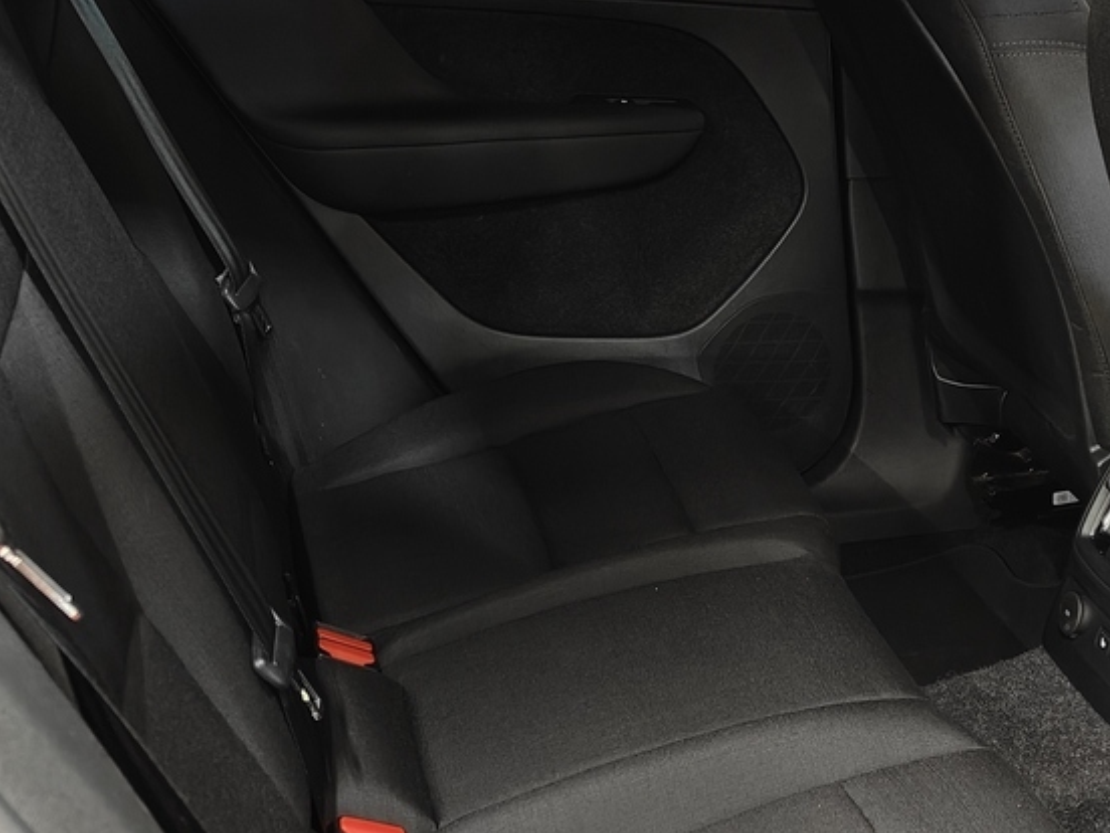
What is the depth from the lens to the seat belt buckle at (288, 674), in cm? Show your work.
Edges: (274, 610), (319, 722)
Actual span across the view ≈ 7.5 cm
Span in pixels = √((319 - 274)² + (722 - 610)²) = 121 px
Focal length ≈ 2010 px
Distance from the camera = focal length × actual span / span in pixels = 2010 × 7.5 / 121 = 124.6 cm
